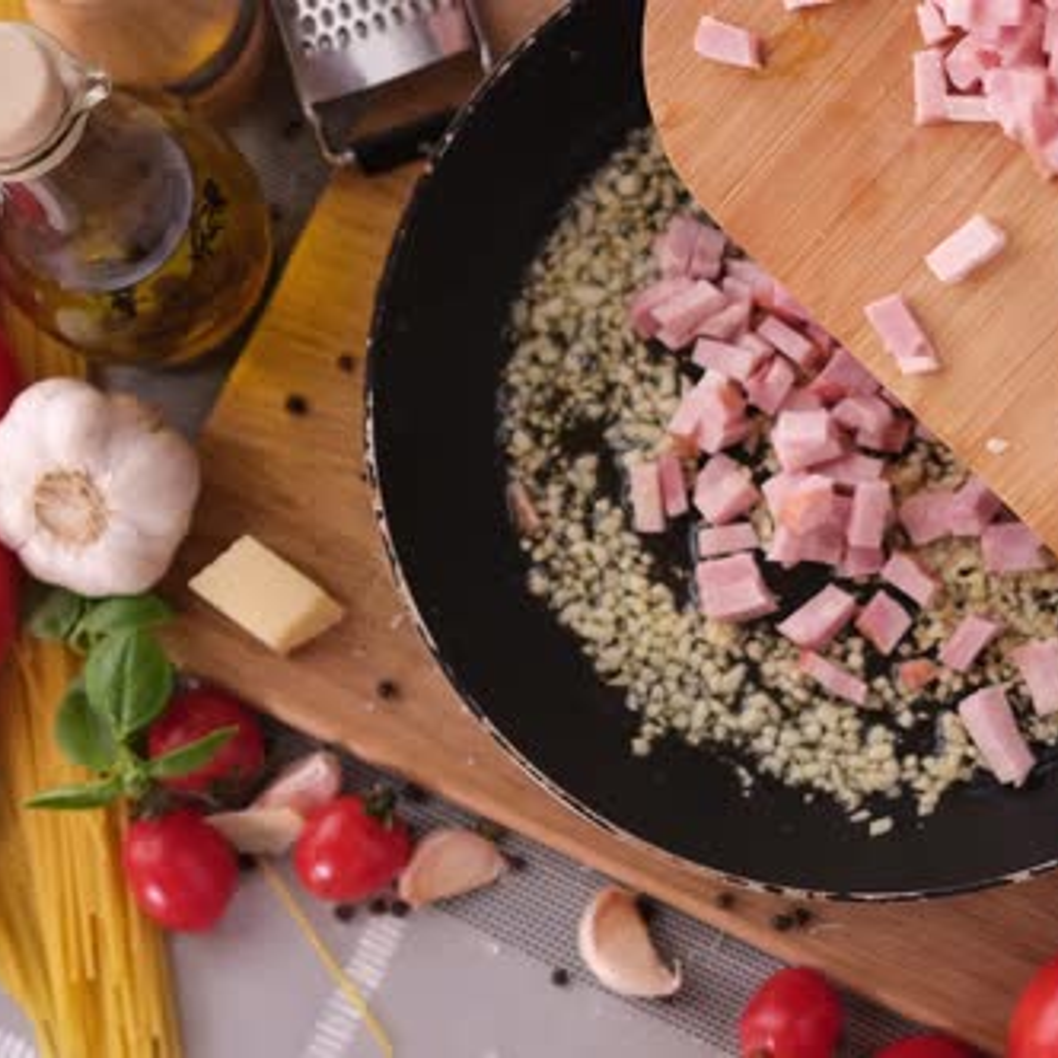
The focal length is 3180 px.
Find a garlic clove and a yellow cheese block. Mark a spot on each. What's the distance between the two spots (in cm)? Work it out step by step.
Garlic clove: pixel (623, 948), depth ~ 81.0 cm
Yellow cheese block: pixel (266, 597), depth ~ 79.1 cm
Offset across the image ~ 12.6 cm
Depth offset = 81.0 - 79.1 = 1.9 cm
Distance = sqrt(offset across the image**2 + depth offset**2) = sqrt(12.6**2 + 1.9**2) = 12.7 cm
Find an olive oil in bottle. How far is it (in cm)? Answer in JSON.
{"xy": [97, 199], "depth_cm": 76.3}
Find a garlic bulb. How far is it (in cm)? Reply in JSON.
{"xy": [87, 489], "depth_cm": 78.5}
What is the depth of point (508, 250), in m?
0.809
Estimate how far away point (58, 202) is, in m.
0.754
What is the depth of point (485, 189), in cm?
80.1
